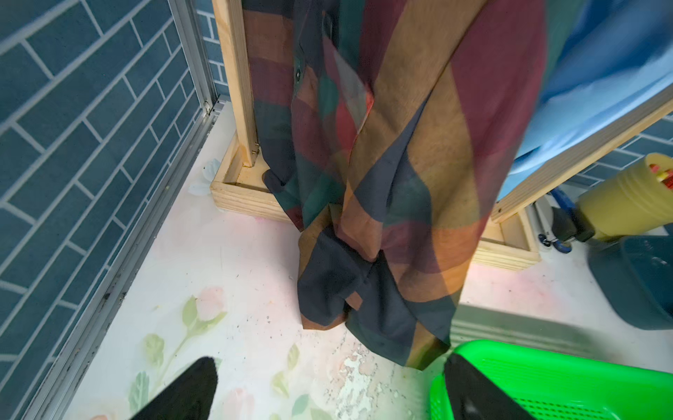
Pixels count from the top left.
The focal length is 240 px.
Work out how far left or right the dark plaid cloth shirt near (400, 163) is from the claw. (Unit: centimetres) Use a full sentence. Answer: With respect to the gripper tips, the lateral displacement of the dark plaid cloth shirt near (400, 163) is 4.9 cm to the right.
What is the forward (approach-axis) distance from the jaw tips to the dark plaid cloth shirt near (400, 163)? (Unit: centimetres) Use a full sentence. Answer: In the gripper's forward direction, the gap from the tips to the dark plaid cloth shirt near (400, 163) measures 9.9 cm.
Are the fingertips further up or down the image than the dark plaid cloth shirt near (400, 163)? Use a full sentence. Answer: In the image, the fingertips appear further down.
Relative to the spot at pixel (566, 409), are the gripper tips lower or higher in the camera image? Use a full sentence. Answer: The gripper tips are higher in the camera image.
